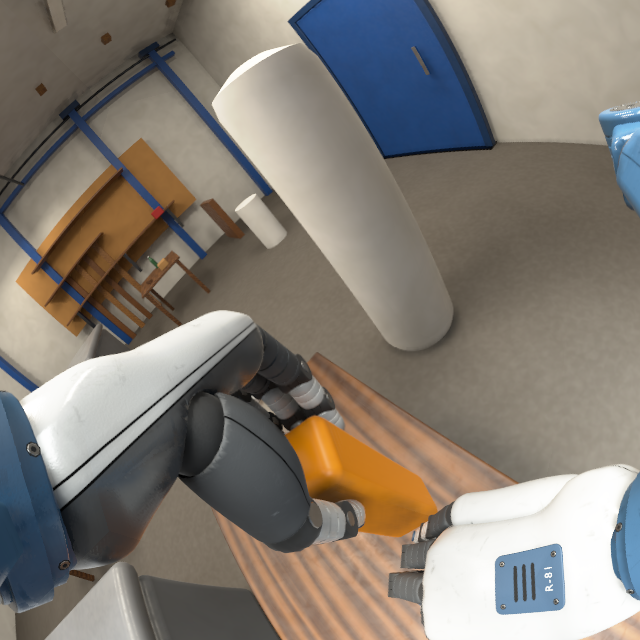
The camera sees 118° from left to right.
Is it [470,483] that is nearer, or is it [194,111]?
[470,483]

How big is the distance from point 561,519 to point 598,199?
8.537ft

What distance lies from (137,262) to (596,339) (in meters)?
6.952

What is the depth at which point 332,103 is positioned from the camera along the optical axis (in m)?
0.933

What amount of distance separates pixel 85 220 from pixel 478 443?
6.662 m

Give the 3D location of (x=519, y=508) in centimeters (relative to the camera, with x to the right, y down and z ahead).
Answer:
(10.7, 10.1, 12.1)

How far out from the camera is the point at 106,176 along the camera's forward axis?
178.91 inches

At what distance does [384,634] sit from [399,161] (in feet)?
14.647

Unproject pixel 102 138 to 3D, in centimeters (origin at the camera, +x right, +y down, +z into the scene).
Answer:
(-431.9, -360.4, 439.1)

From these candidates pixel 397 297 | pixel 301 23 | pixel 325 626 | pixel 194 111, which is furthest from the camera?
pixel 194 111

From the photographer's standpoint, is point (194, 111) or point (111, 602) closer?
point (111, 602)

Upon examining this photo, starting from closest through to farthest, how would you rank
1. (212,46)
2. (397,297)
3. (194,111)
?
1. (397,297)
2. (212,46)
3. (194,111)

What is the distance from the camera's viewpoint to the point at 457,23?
181.1 centimetres

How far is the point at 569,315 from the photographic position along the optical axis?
1.286m

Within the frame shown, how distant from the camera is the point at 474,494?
159 millimetres

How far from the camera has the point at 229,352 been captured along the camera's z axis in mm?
128

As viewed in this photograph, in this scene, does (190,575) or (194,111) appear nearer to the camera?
(190,575)

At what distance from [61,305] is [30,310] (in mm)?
883

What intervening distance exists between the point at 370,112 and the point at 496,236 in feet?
9.228

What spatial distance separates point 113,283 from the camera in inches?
202.87

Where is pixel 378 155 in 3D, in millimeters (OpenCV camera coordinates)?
(239, -671, 1137)

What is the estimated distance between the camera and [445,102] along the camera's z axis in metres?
2.681

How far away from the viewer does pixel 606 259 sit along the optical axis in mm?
1282
